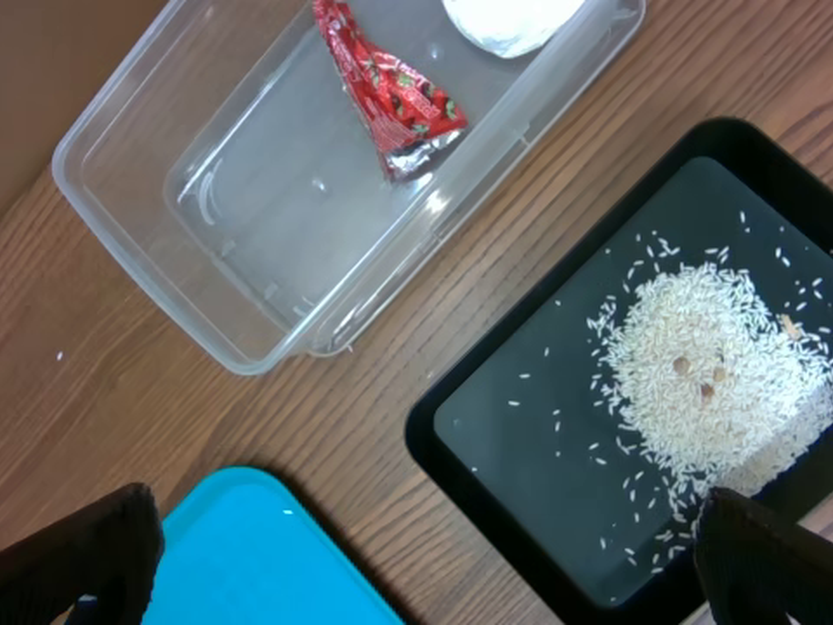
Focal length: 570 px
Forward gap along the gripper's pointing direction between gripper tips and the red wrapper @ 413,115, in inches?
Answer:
roughly 12.2 inches
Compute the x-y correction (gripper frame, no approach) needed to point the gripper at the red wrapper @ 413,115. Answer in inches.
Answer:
left by 0.4 inches and up by 1.4 inches
